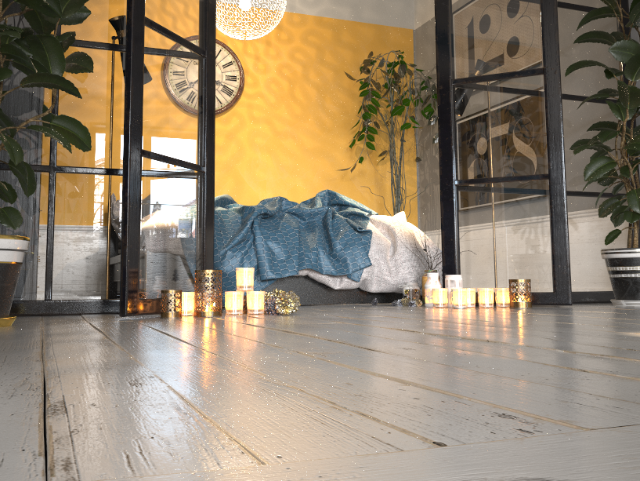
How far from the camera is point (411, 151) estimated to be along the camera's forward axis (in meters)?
6.75

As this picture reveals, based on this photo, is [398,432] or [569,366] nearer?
[398,432]

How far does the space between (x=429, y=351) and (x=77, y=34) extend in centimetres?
243

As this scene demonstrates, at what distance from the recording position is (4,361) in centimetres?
127

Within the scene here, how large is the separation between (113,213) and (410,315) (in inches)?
54.6

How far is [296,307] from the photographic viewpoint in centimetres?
296

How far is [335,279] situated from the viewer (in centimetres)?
393

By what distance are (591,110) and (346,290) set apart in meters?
1.84

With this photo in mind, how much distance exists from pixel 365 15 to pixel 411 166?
154 cm

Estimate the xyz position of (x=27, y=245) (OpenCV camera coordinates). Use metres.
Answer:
(-0.99, 0.02, 2.34)

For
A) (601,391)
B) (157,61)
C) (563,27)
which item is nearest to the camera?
(601,391)

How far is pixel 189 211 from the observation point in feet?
10.1

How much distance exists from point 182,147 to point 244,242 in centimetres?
85

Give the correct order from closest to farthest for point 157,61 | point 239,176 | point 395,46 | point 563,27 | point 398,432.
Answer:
1. point 398,432
2. point 157,61
3. point 563,27
4. point 239,176
5. point 395,46

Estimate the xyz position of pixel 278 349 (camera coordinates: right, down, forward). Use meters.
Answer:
(-0.09, 0.23, 1.45)

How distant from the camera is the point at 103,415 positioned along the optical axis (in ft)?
2.42

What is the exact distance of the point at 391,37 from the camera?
22.1ft

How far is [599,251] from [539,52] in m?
1.28

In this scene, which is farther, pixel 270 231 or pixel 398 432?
pixel 270 231

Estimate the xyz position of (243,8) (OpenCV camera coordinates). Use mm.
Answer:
(-561, -1693, 4967)

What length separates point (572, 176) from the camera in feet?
13.4

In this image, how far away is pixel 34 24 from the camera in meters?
2.98

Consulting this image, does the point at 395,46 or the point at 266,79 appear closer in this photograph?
the point at 266,79
